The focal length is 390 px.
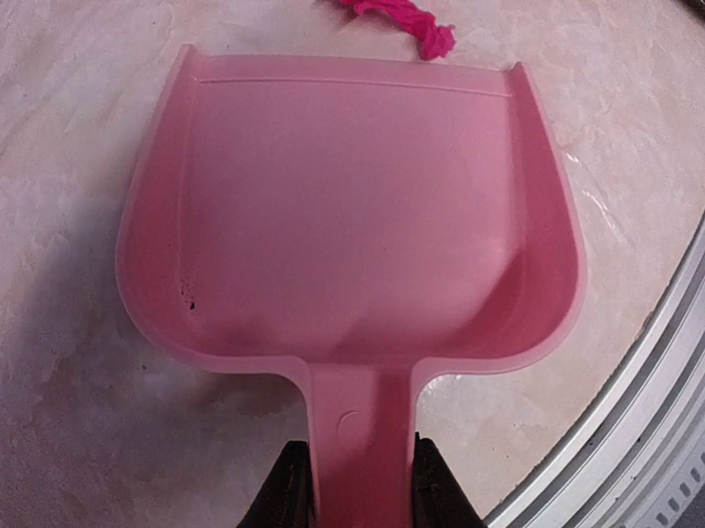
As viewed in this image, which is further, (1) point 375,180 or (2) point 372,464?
(1) point 375,180

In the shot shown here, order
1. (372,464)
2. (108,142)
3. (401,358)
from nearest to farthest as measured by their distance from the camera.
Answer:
(372,464) < (401,358) < (108,142)

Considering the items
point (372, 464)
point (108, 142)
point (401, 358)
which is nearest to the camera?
point (372, 464)

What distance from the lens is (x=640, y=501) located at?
0.14m

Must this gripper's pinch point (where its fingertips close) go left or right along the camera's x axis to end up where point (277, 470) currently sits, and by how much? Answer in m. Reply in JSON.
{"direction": "left", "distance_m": 0.017}

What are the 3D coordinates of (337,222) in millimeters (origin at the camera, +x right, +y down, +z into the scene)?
(-5, -14, 132)

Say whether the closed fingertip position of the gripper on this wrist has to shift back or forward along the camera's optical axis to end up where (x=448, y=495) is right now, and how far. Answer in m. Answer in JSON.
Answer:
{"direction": "back", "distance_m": 0.031}

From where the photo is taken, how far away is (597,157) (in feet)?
0.49

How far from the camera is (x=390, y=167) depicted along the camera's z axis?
13.7 centimetres

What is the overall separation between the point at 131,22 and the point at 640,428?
32.2cm

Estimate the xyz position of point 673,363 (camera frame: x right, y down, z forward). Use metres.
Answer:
(0.162, 0.050, 0.146)

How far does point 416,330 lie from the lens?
0.12 metres

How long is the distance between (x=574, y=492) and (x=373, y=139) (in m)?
0.18

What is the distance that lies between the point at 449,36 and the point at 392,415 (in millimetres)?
151

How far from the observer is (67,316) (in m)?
0.14

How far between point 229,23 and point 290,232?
4.11 inches

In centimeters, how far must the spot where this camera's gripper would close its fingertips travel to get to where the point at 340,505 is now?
2.8

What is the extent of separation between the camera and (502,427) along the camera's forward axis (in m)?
0.14

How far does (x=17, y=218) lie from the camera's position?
14.0 cm

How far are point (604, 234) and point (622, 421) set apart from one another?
0.296 feet

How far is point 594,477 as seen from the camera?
5.63 inches

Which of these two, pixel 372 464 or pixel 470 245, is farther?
pixel 470 245

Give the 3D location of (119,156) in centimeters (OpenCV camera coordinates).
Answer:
(-10.1, -4.7, 14.3)

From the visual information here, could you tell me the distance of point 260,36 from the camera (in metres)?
0.15

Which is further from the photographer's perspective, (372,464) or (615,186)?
(615,186)

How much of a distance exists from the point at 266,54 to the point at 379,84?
0.05 m

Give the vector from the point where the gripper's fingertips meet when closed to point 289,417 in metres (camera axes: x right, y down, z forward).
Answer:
(-0.026, 0.008, 0.047)
